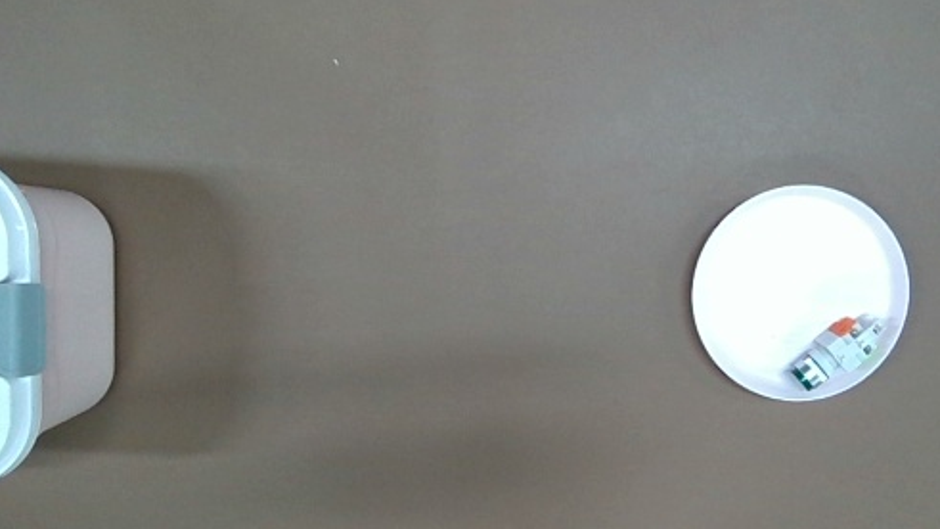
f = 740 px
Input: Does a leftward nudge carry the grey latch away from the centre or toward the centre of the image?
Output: away from the centre
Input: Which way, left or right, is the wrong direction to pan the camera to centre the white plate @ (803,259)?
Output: left
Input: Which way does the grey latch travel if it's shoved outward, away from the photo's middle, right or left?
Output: left
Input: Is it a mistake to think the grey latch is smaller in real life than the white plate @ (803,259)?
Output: no
